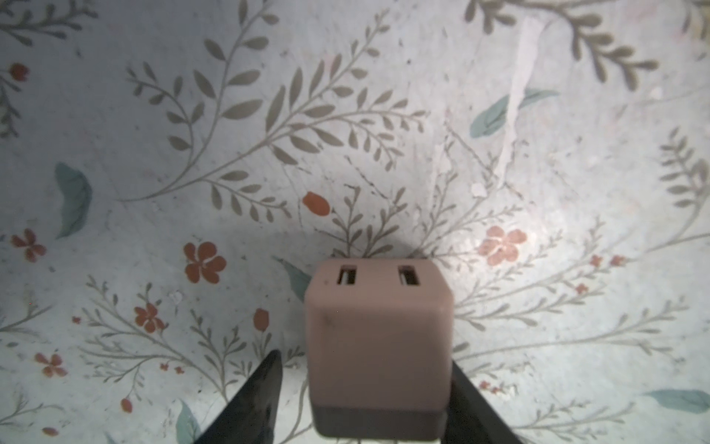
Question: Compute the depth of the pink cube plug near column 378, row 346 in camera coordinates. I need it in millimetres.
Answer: roughly 65 millimetres

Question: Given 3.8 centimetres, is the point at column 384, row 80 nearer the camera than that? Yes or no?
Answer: no

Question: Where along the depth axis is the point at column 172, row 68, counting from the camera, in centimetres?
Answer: roughly 7.4 centimetres

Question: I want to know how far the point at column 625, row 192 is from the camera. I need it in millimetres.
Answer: roughly 76 millimetres

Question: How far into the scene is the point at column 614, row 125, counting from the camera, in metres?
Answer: roughly 0.071 metres

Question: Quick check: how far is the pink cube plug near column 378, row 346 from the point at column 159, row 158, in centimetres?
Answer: roughly 8.8 centimetres

